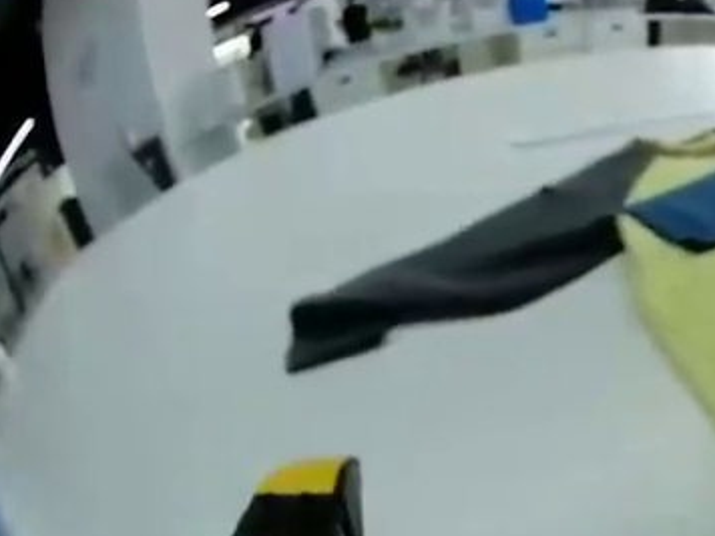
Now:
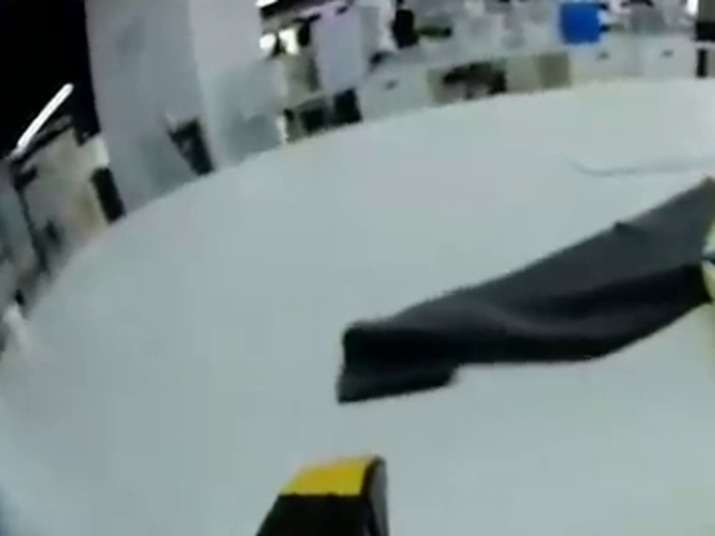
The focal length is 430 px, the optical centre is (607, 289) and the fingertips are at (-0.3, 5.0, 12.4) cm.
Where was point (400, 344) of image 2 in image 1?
[341, 313]
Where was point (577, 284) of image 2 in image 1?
[500, 244]
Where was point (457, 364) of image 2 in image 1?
[391, 326]
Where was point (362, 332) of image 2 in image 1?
[308, 306]
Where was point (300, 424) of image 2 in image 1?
[254, 399]
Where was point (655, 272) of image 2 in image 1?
[572, 227]
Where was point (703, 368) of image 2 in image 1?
[619, 315]
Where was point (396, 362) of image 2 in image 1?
[337, 329]
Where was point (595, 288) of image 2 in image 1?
[517, 246]
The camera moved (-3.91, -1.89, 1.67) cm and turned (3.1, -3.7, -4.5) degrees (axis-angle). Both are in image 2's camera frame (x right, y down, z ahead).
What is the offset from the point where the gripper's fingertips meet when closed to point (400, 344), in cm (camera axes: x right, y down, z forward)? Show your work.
Match in image 1: (341, 313)
Lens distortion: too large to triangulate
Estimated depth ≈ 26.7 cm
Right of the camera ≈ -14.1 cm
Down from the camera ≈ 3.8 cm
From the fingertips = (right, down, depth) − fingertips = (-14.1, 3.8, 26.7) − (-0.3, 5.0, 12.4) = (-13.8, -1.2, 14.3) cm
Would the fingertips close on that exact spot? no
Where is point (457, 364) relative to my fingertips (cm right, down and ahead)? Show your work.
Match in image 1: (391, 326)
Lens distortion: too large to triangulate
Estimated depth ≈ 26.9 cm
Right of the camera ≈ -9.9 cm
Down from the camera ≈ 5.0 cm
From the fingertips = (right, down, depth) − fingertips = (-9.9, 5.0, 26.9) − (-0.3, 5.0, 12.4) = (-9.6, 0.0, 14.5) cm
Would the fingertips close on that exact spot? no
